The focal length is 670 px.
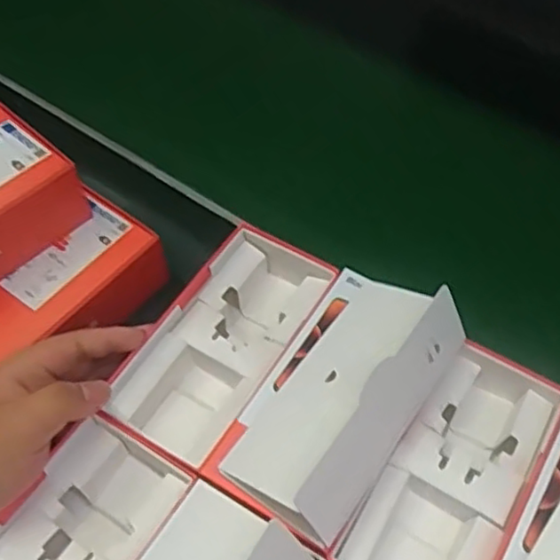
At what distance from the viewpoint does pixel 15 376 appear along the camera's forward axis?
0.408 meters

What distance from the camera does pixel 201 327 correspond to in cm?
48.3

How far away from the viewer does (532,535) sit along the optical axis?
1.223ft

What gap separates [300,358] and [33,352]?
0.549 feet

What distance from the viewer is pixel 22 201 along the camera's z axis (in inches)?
18.04

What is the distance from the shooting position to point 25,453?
38.3 centimetres

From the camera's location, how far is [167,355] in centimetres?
47.2

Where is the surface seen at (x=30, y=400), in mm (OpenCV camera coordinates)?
(-143, 71, 390)

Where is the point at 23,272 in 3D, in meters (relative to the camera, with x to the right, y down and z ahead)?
(-0.183, -0.004, 0.490)

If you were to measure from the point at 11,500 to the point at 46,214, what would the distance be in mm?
193

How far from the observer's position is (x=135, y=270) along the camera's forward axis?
50.5 centimetres

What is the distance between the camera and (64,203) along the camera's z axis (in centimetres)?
48.1

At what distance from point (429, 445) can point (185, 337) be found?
185mm

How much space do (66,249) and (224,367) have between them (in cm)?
14.6

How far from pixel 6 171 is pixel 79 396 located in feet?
0.563

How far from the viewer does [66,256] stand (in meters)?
0.495

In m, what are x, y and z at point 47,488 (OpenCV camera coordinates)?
(-0.142, 0.129, 0.412)

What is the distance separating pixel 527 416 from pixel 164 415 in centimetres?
25.0
